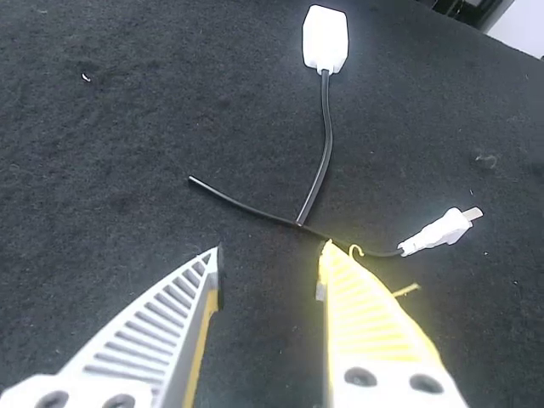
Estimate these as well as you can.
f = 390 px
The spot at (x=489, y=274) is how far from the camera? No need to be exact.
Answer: 9 in
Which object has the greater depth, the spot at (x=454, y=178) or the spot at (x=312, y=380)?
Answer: the spot at (x=454, y=178)
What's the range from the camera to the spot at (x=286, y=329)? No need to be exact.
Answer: 7 in
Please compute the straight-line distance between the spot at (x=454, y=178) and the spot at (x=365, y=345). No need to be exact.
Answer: 9 in
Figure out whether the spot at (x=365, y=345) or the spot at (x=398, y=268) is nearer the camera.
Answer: the spot at (x=365, y=345)
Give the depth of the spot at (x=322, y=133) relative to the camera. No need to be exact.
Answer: 10 in
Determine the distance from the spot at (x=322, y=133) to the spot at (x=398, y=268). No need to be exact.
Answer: 4 in
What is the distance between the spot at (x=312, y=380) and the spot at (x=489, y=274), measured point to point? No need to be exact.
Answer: 5 in
